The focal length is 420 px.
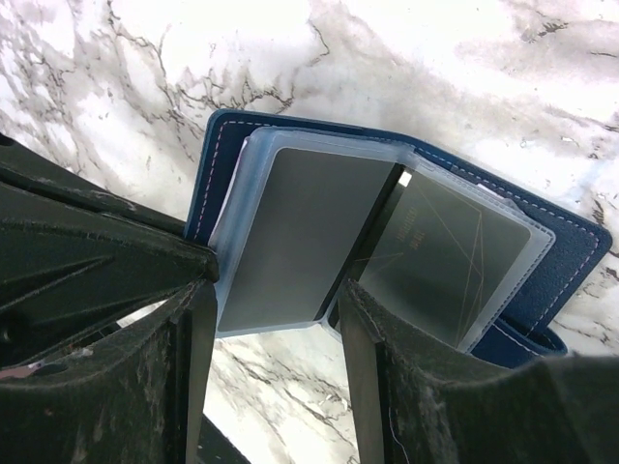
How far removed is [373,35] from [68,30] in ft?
0.74

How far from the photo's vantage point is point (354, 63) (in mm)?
177

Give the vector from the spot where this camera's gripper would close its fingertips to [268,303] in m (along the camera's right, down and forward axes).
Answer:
(-0.005, 0.010, 0.026)

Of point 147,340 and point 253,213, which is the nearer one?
point 147,340

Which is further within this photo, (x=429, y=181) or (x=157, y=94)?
(x=157, y=94)

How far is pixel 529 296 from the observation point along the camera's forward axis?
6.12 inches

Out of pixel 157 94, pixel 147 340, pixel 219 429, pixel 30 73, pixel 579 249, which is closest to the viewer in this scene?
pixel 147 340

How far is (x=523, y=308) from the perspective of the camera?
158 mm

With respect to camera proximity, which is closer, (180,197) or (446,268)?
(446,268)

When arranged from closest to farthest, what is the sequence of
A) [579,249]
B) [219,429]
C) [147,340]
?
[147,340] → [579,249] → [219,429]

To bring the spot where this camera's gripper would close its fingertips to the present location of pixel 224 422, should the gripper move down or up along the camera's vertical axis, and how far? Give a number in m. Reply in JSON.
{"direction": "down", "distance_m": 0.111}

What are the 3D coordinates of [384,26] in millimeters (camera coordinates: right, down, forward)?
(29, -81, 167)

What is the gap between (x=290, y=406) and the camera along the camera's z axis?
0.24 m

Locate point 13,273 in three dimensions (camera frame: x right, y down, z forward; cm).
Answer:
(-9.2, 1.3, 12.4)

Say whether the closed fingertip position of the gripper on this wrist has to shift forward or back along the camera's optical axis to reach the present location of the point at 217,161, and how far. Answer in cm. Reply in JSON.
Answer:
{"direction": "back", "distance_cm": 1.9}

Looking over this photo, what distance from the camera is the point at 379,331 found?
0.10m

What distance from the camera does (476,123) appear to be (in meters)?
0.16

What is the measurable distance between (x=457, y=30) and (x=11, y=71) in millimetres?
351

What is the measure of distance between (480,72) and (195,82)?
0.14 m

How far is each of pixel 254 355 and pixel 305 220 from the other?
0.414 feet

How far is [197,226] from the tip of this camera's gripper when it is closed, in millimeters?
35

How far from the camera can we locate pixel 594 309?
152mm

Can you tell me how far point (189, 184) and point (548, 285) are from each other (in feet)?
0.62

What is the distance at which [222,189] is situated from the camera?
13.7 centimetres

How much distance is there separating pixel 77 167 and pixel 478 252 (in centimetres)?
28.7

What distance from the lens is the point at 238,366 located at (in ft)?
0.86

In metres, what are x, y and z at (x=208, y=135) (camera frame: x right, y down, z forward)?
(-0.031, -0.029, 0.125)
